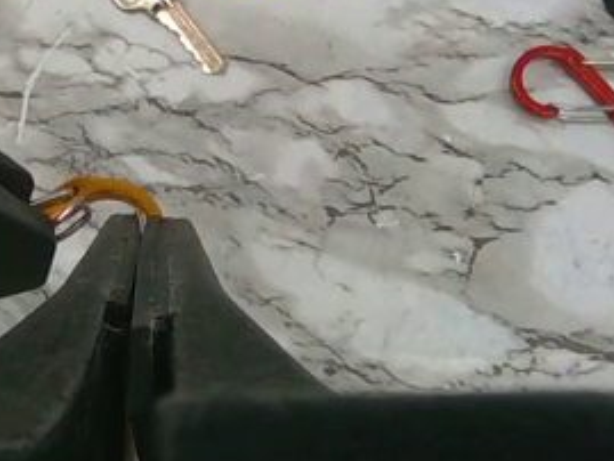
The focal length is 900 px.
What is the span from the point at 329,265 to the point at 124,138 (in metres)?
0.073

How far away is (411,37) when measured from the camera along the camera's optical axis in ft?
0.915

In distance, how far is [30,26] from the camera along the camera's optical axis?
0.910ft

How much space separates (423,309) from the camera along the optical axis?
26.0cm

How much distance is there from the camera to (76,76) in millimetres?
274

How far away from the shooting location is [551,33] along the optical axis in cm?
28.0

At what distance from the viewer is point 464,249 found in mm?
264

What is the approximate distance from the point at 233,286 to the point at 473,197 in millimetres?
73

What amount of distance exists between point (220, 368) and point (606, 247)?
20.2cm

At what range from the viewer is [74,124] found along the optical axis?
27.0 cm

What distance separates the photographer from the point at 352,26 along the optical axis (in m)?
0.279

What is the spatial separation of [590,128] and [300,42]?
0.291ft

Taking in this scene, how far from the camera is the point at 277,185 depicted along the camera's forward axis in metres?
0.267

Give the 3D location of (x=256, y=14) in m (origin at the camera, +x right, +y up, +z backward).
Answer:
(-0.016, 0.068, -0.280)

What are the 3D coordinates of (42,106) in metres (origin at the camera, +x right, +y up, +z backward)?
(-0.083, 0.039, -0.271)

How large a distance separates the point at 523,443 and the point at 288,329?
0.224 meters

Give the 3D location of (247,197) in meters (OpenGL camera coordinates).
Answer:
(-0.018, 0.010, -0.266)

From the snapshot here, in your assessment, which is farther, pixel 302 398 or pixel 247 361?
pixel 247 361

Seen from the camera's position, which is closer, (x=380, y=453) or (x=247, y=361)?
(x=380, y=453)

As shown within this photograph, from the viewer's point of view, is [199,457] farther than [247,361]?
No

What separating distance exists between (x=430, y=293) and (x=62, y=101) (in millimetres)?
124
